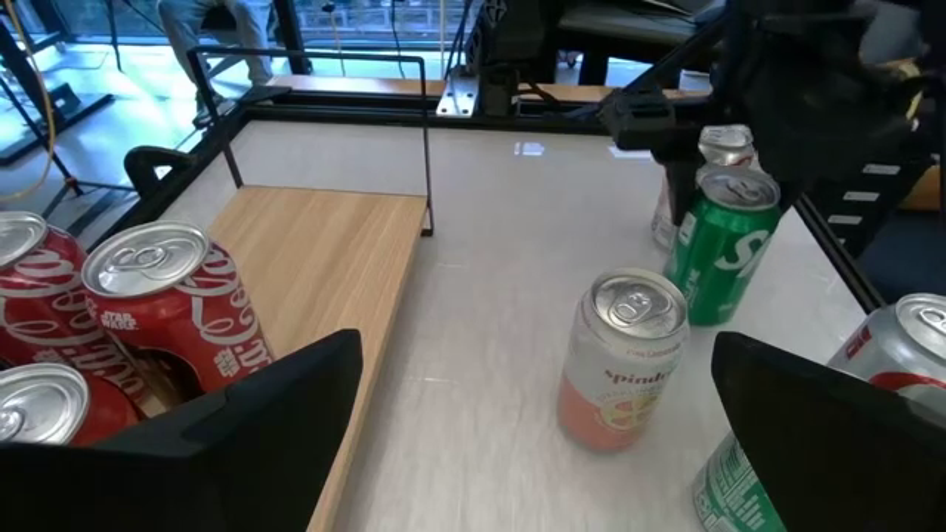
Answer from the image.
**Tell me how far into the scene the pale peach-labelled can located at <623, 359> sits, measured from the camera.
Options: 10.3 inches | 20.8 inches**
10.3 inches

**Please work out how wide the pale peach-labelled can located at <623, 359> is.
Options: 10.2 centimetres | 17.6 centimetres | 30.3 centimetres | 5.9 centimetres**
5.9 centimetres

